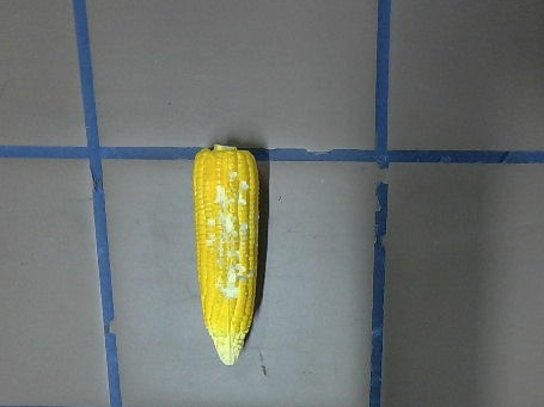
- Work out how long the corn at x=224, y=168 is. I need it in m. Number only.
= 0.184
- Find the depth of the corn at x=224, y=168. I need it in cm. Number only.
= 42.0
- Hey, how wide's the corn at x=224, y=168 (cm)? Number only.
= 4.8
